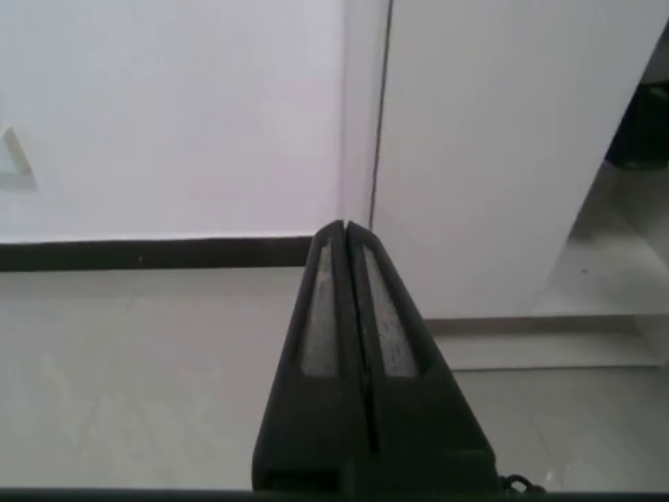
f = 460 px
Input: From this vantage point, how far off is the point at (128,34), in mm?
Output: 532 mm.
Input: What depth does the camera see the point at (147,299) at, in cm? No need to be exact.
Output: 70 cm.
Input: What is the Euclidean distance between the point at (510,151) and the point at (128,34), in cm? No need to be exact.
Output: 45 cm.
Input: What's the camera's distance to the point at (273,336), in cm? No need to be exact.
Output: 67 cm.
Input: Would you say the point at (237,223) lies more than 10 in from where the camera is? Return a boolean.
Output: True
